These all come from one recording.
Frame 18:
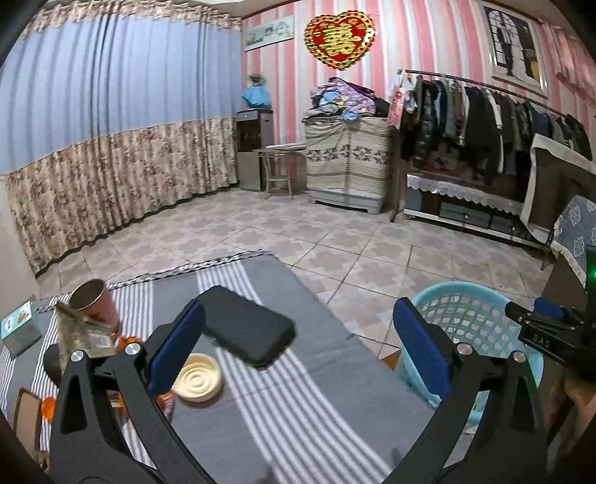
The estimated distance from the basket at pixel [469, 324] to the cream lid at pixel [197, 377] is 17.6 in.
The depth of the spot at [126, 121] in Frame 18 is 62.5 in.
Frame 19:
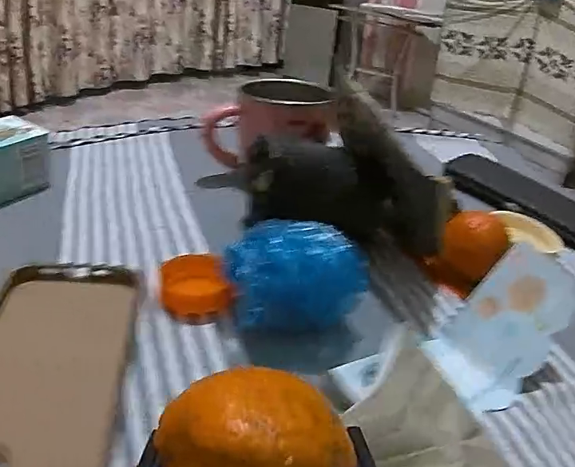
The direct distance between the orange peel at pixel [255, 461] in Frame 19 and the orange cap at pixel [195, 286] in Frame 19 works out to 6.8 in.
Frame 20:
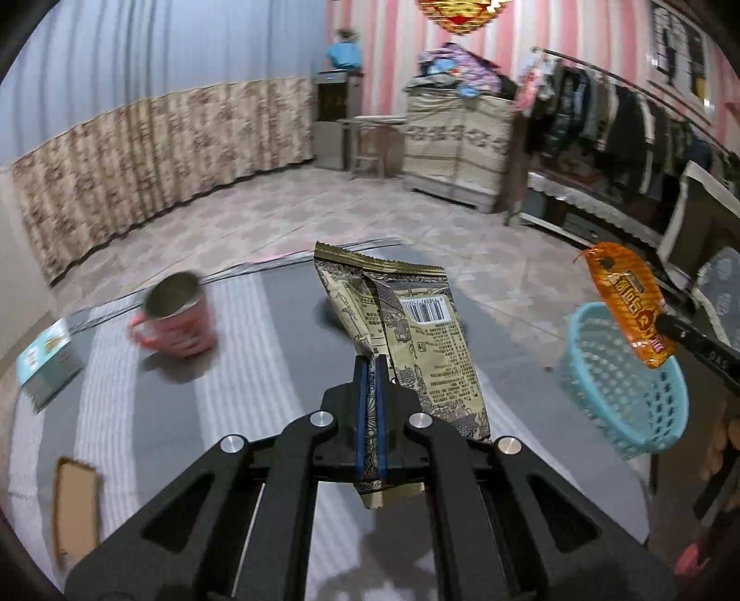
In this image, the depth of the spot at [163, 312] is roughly 9.6 in.
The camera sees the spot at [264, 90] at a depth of 76.7 in.
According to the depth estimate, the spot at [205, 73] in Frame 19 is 117.9 in from the camera.
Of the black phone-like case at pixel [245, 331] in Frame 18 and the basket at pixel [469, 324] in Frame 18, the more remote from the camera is the basket.
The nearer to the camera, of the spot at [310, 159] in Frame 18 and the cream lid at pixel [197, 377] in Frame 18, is the cream lid at pixel [197, 377] in Frame 18.
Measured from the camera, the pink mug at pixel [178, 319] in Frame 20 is 8.6 in away.
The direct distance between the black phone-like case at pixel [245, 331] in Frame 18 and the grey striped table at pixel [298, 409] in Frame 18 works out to 4.7 in.
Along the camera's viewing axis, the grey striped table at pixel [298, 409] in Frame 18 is 7.3 in out.
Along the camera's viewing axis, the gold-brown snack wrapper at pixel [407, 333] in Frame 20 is 5.6 in out.
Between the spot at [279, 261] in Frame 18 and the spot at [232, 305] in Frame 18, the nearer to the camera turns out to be the spot at [232, 305] in Frame 18.
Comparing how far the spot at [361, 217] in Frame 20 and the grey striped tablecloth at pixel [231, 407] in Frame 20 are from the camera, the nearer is the grey striped tablecloth at pixel [231, 407] in Frame 20.
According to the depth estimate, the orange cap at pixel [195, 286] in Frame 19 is 9.8 in from the camera.
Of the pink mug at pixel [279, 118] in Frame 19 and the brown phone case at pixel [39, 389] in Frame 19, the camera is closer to the brown phone case.
